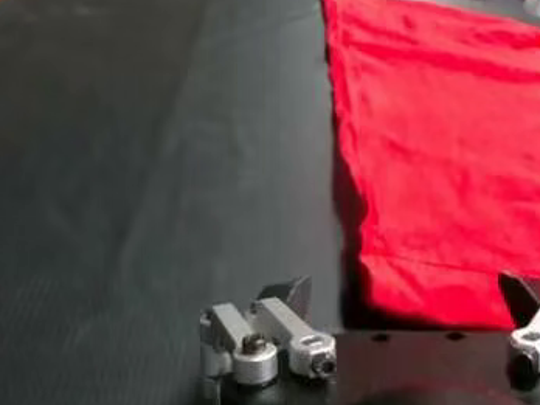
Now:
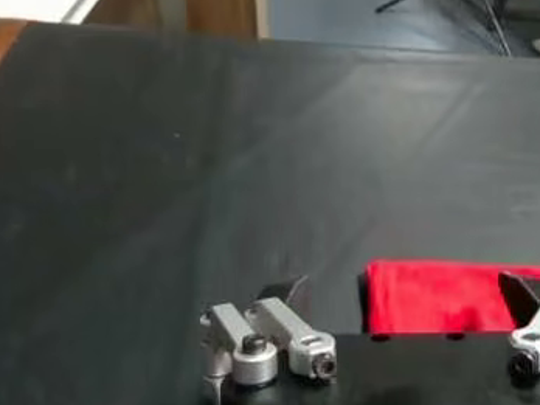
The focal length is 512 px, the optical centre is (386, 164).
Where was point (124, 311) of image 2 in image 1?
[164, 17]
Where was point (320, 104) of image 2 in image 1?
out of view
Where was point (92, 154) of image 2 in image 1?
out of view
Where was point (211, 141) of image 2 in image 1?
out of view
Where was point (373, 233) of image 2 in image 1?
[298, 23]
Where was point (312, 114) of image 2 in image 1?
out of view
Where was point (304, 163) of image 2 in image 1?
out of view
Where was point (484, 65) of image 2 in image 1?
out of view
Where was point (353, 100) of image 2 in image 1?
out of view
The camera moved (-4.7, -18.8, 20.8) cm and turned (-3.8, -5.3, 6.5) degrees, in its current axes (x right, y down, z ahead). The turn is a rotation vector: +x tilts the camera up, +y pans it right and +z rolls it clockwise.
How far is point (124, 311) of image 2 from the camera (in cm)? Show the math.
Match in image 1: (164, 17)
Lens distortion: small
Without the rotation = (164, 17) rotated by (3.8, 5.3, -6.5) degrees = (198, 9)
Shift in y = 9 - 311 = -302 px
Pixels from centre = 9 - 164 = -155 px
Depth = (focal length × move down - pixels from centre × move ahead) / shift = (512 × (-18.8) - (-155) × 20.8) / (-302) = (-9625.6 - (-3224)) / (-302) = -6401.6 / (-302) = 21.2 cm
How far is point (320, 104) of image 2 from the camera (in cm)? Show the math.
Match in image 1: out of view, so can't triangulate
Depth by eye ≈ 33.1 cm
